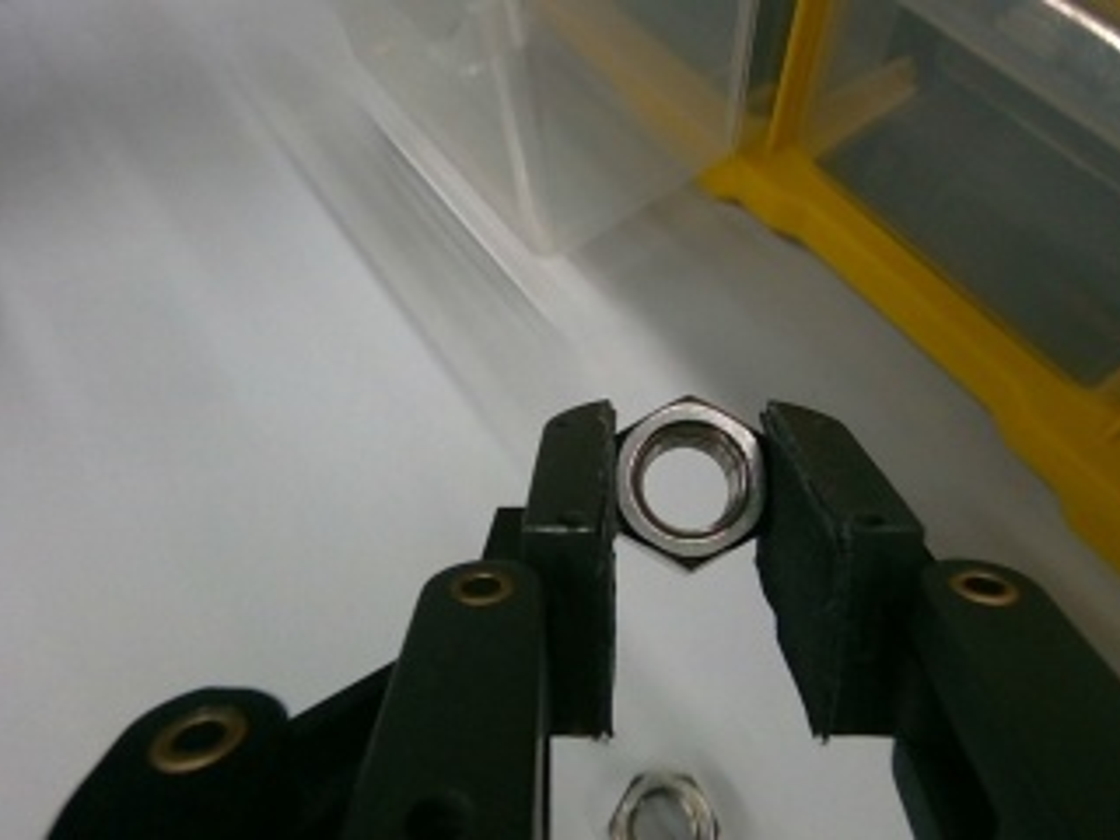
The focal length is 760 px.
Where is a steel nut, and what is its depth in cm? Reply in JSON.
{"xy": [656, 789], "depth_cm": 16.5}
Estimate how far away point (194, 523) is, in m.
0.20
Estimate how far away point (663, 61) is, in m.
0.18
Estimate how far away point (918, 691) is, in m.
0.07
